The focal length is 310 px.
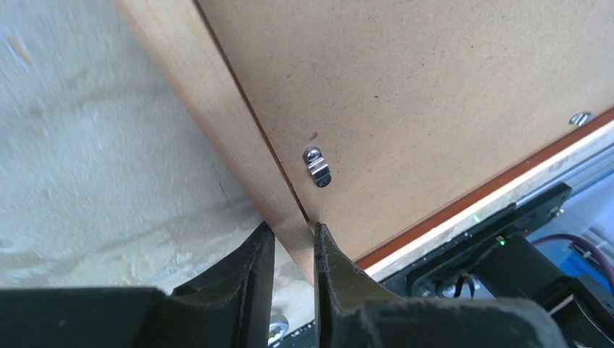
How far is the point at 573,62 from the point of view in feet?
0.535

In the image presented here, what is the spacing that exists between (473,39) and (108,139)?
13.7 centimetres

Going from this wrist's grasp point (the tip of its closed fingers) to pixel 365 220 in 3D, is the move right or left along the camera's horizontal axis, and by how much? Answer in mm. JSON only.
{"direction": "right", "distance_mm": 39}

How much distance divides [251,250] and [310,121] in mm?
52

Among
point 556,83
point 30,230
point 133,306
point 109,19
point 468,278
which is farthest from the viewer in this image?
point 468,278

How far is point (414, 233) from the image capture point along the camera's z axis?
21.1 centimetres

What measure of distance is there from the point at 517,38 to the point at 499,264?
0.237 meters

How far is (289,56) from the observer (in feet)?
0.321

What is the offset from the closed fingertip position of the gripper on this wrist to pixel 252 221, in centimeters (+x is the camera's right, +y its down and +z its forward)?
(-2.0, -0.3, 0.1)

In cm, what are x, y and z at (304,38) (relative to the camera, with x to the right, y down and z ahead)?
(-0.2, -4.3, 9.6)

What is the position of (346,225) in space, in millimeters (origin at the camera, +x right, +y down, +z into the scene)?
(20, 28, 177)

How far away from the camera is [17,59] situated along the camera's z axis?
7.4 centimetres

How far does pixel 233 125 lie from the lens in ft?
0.323

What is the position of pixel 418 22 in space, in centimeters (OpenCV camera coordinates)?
(3.8, -5.4, 10.8)

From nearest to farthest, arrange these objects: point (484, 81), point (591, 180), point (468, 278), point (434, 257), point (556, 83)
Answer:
point (484, 81) → point (556, 83) → point (434, 257) → point (468, 278) → point (591, 180)

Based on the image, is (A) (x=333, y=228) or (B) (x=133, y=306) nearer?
(B) (x=133, y=306)

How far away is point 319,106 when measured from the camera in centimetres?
11.5

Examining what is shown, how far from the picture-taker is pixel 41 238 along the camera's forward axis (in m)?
0.107

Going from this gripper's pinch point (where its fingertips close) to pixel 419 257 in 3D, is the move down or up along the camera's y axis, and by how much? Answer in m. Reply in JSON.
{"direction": "down", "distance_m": 0.048}

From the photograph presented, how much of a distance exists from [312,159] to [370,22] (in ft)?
0.185

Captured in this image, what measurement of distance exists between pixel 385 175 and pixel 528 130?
10.7cm

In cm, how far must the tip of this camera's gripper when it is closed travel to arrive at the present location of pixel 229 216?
3.1

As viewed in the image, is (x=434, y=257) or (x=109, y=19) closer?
(x=109, y=19)

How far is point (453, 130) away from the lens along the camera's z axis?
0.521 ft

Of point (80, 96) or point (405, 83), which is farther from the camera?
point (405, 83)

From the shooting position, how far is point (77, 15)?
0.073 metres
